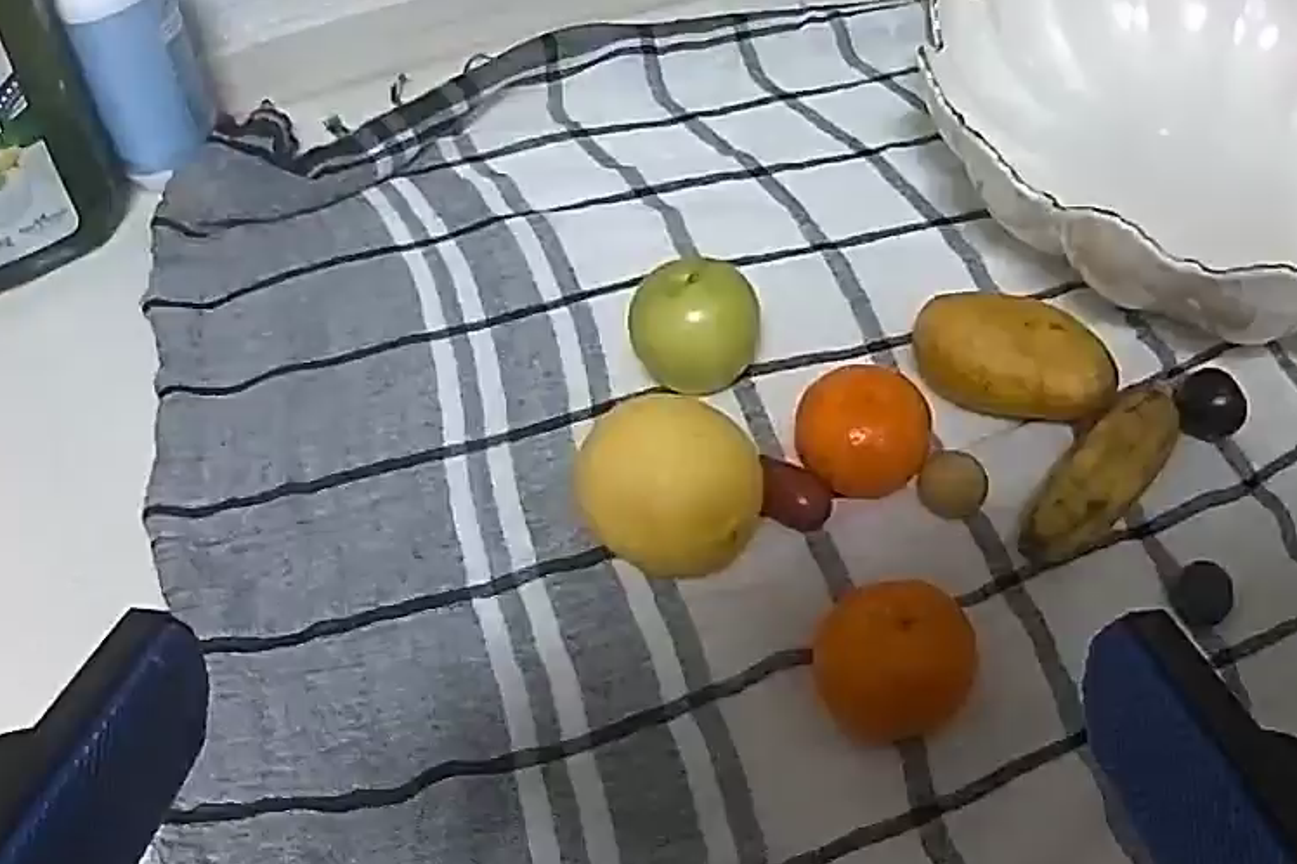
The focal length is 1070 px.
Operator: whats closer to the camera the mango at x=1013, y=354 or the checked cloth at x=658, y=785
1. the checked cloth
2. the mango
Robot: 1.
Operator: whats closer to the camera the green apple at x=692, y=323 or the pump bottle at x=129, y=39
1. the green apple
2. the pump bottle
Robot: 1.
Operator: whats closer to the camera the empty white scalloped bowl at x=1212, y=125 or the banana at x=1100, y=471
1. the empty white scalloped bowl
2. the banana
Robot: 2.
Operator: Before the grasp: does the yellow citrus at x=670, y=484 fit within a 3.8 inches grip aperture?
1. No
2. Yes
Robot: 2.
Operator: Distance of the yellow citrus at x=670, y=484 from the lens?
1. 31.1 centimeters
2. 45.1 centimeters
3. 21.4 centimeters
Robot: 1.
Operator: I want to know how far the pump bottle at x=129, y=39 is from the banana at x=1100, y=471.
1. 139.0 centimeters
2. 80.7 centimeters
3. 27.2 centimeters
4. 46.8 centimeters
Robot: 4.
